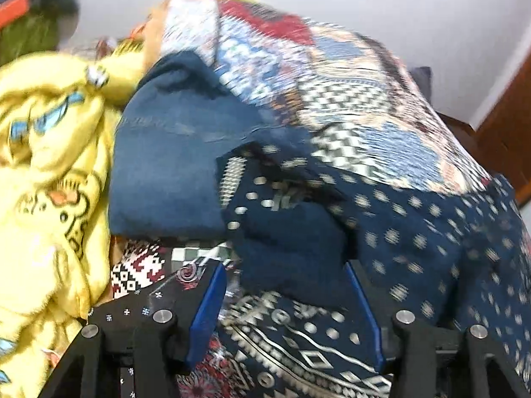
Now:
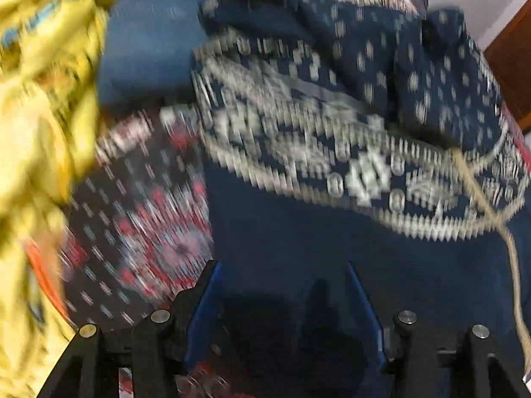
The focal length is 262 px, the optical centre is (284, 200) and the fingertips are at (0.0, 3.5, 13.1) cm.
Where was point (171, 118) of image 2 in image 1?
[183, 259]
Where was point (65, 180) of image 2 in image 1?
[81, 300]
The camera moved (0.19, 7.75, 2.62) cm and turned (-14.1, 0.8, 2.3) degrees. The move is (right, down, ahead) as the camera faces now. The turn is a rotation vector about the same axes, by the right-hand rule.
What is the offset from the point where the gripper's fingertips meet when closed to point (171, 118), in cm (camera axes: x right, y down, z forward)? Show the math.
Match in image 1: (183, 259)
Lens distortion: too large to triangulate
Depth ≈ 22.1 cm
Right of the camera ≈ -10.6 cm
Down from the camera ≈ -7.7 cm
From the fingertips = (right, down, depth) − fingertips = (-10.6, -7.7, 22.1) − (0.0, 3.5, 13.1) = (-10.6, -11.2, 9.0) cm
Would closing now pinch that exact spot? no
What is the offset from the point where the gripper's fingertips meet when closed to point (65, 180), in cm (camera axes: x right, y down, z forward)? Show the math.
Match in image 1: (81, 300)
Lens distortion: too large to triangulate
Depth ≈ 16.9 cm
Right of the camera ≈ -19.3 cm
Down from the camera ≈ -1.8 cm
From the fingertips = (right, down, depth) − fingertips = (-19.3, -1.8, 16.9) − (0.0, 3.5, 13.1) = (-19.3, -5.3, 3.8) cm
Would closing now pinch that exact spot? no
